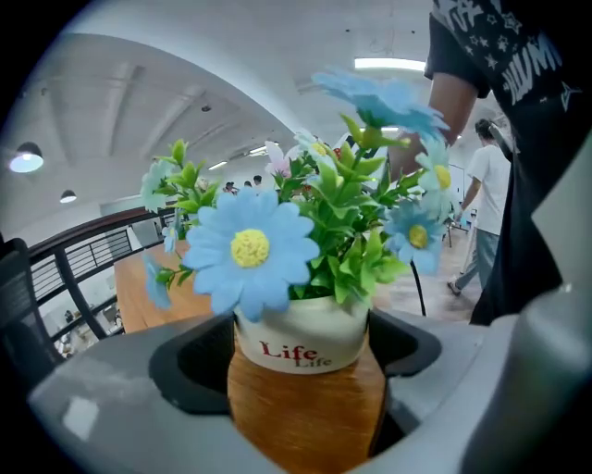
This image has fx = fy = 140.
Guess how far the surface at (260, 110) is from the lens. I need it in m.
=> 1.39 m.
